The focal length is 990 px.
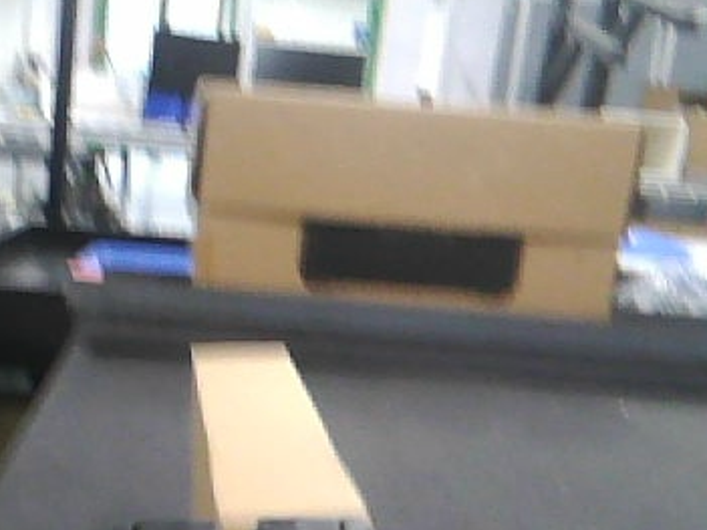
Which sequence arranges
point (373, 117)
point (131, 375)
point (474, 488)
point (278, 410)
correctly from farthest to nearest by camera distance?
point (373, 117) > point (131, 375) > point (474, 488) > point (278, 410)

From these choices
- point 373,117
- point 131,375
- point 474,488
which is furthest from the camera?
point 373,117

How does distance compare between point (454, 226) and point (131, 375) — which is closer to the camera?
point (131, 375)

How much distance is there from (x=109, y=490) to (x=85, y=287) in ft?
1.21

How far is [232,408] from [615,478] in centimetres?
50.3

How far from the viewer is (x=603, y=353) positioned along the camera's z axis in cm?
113.1

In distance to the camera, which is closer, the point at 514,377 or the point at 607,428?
the point at 607,428

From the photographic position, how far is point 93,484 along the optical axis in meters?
0.71

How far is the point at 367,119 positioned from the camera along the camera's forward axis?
1.07 meters

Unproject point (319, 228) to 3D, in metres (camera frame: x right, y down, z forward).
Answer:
(-0.037, -0.040, 1.093)

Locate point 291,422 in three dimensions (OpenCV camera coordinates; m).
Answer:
(-0.028, 0.072, 0.451)

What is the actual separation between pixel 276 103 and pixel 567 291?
1.281 feet

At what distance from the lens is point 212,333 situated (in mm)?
1074

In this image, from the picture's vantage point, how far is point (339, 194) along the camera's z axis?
1.08 metres

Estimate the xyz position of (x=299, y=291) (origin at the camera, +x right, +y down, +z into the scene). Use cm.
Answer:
(-6.0, 2.9, 110.0)

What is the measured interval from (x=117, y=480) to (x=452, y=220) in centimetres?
52.1

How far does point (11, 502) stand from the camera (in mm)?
670

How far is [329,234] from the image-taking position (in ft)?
3.60

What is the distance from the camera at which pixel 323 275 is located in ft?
3.63

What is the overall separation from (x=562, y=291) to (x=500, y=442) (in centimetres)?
28.8

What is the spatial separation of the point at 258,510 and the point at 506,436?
0.62 m

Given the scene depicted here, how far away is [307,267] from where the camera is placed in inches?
43.33

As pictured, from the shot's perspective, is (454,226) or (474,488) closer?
(474,488)
